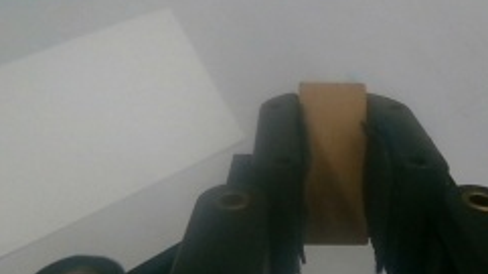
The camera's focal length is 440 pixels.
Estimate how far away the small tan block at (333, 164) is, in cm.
9.9
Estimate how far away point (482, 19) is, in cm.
28.5
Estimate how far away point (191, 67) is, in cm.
24.6
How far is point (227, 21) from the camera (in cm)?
26.4
